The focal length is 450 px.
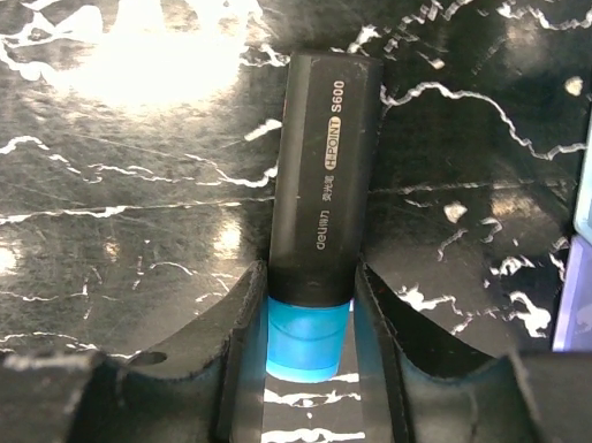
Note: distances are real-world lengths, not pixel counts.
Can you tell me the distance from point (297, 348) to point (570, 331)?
0.311 ft

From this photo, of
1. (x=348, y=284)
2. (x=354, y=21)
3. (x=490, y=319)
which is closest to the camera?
(x=354, y=21)

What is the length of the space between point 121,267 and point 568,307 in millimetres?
154

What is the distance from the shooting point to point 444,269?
15.1 centimetres

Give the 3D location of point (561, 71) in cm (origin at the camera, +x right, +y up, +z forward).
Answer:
(7.4, 4.2, 12.1)

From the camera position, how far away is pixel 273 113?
12.9cm

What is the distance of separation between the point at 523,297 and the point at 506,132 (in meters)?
0.06

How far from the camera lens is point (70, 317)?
166 mm

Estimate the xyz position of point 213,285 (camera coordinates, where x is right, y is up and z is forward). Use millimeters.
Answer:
(-28, -22, 157)

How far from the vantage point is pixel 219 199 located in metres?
0.14

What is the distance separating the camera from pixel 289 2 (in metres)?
0.12

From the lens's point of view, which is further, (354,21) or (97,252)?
(97,252)

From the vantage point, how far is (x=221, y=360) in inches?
2.91

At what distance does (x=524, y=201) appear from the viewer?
13.9 cm

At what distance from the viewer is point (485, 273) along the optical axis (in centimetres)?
15.1

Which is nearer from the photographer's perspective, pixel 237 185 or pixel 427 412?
pixel 427 412

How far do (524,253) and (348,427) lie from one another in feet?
0.33

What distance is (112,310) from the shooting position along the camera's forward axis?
164mm

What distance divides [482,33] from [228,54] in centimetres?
6.8

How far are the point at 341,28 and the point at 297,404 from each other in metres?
0.14

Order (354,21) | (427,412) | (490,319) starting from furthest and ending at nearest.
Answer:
(490,319)
(354,21)
(427,412)

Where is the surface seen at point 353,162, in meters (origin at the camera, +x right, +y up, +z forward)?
(0.016, 0.016, 0.123)

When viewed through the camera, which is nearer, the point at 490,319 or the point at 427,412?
the point at 427,412
